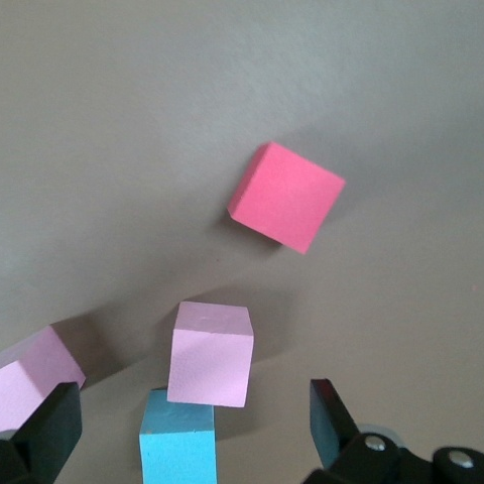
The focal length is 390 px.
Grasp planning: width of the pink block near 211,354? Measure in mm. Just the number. 59
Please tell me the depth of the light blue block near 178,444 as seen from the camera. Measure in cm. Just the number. 30
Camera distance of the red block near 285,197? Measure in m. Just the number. 0.27
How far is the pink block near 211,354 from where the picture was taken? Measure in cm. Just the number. 29
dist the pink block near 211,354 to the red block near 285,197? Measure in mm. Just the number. 127
